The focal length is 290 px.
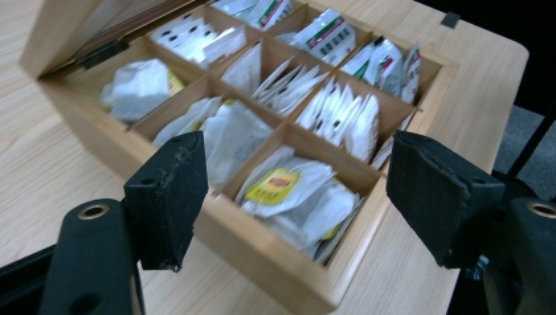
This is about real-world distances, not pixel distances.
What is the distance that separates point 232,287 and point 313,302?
2.85 inches

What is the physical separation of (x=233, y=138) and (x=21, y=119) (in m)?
0.215

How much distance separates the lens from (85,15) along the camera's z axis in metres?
0.118

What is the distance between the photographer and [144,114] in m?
0.197

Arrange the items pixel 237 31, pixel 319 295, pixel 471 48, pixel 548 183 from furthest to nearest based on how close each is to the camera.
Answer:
pixel 548 183, pixel 471 48, pixel 237 31, pixel 319 295

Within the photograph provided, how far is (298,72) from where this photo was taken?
0.235 metres

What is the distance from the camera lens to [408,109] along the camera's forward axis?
8.21 inches

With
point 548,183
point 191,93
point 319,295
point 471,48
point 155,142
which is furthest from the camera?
point 548,183

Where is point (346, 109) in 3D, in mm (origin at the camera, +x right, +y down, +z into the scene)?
(50, -35, 211)

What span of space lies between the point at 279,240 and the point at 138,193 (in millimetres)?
87

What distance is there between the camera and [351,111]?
0.683ft

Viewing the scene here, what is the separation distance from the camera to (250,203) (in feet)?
0.541

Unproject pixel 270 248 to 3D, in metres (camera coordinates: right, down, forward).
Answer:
(-0.004, 0.044, 0.139)

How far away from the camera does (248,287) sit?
19.5 cm

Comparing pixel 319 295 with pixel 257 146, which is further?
pixel 257 146

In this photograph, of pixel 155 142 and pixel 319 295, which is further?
pixel 155 142

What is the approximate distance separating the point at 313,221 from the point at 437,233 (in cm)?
9.7

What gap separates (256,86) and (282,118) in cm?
8.4

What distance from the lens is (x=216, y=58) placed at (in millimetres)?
234

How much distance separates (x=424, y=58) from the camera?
24.6 centimetres

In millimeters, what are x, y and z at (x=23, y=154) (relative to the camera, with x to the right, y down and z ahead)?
(-212, -3, 237)

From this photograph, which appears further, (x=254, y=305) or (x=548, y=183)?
(x=548, y=183)

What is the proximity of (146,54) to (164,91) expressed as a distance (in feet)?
0.154
